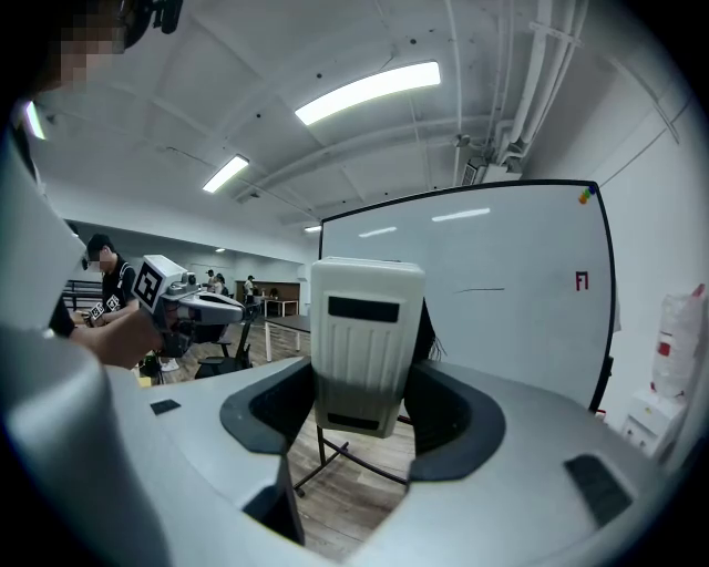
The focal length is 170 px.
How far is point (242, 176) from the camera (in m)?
2.902
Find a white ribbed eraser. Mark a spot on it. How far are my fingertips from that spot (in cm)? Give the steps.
Where the fingertips would meet: pixel (345, 357), depth ≈ 10.7 cm
White ribbed eraser: pixel (362, 343), depth ≈ 7.7 cm
Ahead = object depth − fingertip depth = 7.7 − 10.7 = -3.0 cm
Right of the fingertips ≈ 1.0 cm
Down from the fingertips ≈ -2.2 cm
Straight-line distance = √(ahead² + right² + down²) = √((-3.0)² + 1.0² + (-2.2)²) = 3.9 cm
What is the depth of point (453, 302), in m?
0.505
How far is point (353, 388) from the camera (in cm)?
8.1
